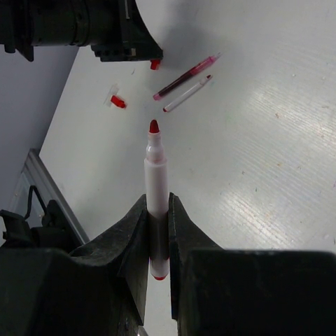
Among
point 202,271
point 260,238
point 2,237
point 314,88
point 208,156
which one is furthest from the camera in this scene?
point 2,237

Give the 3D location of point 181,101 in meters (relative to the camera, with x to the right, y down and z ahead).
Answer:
(0.020, -0.097, 0.403)

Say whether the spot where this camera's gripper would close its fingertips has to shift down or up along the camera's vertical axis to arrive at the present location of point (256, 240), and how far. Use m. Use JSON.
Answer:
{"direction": "down", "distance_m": 0.065}

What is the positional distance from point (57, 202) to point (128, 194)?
227 mm

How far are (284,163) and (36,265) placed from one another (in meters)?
0.302

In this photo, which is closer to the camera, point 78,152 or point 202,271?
point 202,271

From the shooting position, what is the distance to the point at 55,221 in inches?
23.50

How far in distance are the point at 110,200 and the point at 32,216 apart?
31.8 centimetres

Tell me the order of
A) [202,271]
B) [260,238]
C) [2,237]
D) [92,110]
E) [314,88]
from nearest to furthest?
[202,271]
[314,88]
[260,238]
[2,237]
[92,110]

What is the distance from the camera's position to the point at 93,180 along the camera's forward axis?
0.538 m

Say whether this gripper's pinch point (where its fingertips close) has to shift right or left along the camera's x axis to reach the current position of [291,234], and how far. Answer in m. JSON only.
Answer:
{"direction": "right", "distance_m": 0.135}

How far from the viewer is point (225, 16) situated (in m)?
0.366

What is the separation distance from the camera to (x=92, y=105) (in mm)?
562

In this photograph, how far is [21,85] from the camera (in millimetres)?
634

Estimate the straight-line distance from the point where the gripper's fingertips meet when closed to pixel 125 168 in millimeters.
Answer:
334

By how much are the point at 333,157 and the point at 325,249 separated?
91mm

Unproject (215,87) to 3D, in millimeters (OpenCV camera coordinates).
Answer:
(63, -108, 366)

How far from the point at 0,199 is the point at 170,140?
60.1cm

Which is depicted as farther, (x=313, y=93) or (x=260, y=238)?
(x=260, y=238)

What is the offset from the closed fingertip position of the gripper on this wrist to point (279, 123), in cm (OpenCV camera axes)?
(12.9, -6.7, 15.6)

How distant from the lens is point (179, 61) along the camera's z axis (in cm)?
41.4

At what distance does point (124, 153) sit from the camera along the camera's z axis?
1.577 feet

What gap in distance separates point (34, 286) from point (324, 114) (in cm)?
30.8

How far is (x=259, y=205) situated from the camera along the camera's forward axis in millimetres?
313

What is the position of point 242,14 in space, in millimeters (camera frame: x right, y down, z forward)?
(96, -198, 349)

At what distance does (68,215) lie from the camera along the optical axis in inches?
22.60

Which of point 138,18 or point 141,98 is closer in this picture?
point 138,18
